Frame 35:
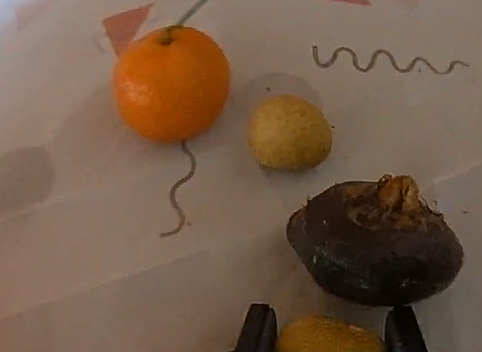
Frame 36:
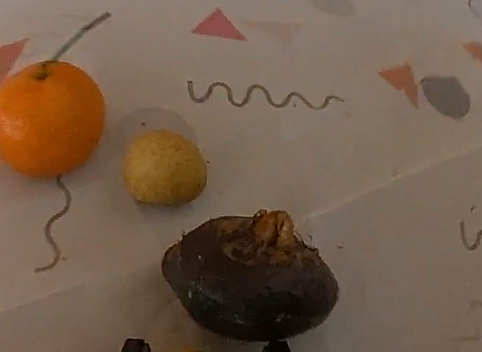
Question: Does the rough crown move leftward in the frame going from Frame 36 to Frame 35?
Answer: no

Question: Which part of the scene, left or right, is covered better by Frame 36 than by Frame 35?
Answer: right

